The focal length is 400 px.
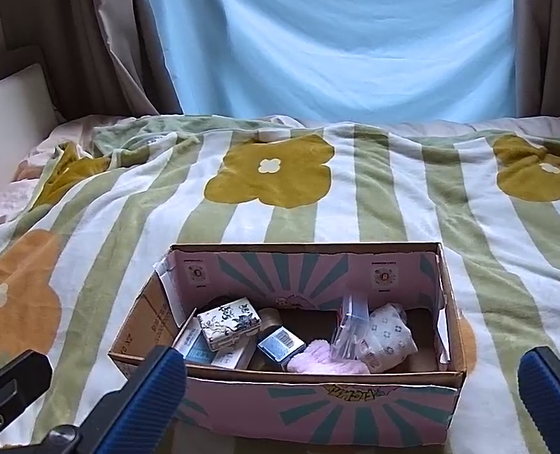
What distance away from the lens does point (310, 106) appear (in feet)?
3.864

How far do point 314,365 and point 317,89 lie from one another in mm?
955

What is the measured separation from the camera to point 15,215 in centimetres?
69.0

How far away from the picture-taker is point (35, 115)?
0.931 m

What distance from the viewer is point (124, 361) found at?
0.335 meters

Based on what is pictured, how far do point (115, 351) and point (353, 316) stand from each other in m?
0.239

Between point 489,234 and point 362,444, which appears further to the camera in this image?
point 489,234

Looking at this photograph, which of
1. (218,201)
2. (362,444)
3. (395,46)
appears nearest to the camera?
(362,444)

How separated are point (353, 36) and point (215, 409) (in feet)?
3.379

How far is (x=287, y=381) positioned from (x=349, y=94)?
100.8 centimetres

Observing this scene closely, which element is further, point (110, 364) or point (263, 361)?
point (110, 364)

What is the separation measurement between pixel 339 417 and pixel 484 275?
28.0 centimetres

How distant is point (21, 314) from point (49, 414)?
175mm

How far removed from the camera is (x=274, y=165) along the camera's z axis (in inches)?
30.42

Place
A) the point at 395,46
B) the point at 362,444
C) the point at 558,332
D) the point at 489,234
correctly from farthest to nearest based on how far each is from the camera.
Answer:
the point at 395,46 > the point at 489,234 > the point at 558,332 > the point at 362,444

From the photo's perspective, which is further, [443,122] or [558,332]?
[443,122]

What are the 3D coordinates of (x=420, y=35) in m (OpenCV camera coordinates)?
(0.377, -0.552, 0.979)

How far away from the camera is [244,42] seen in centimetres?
110.5

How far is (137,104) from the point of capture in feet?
3.440

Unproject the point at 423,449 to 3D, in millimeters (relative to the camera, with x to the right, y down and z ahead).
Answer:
(124, 206, 304)

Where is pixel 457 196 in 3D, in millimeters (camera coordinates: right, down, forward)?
(313, -57, 650)

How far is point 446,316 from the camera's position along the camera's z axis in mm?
316

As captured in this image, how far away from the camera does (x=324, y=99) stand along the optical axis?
1.157 metres
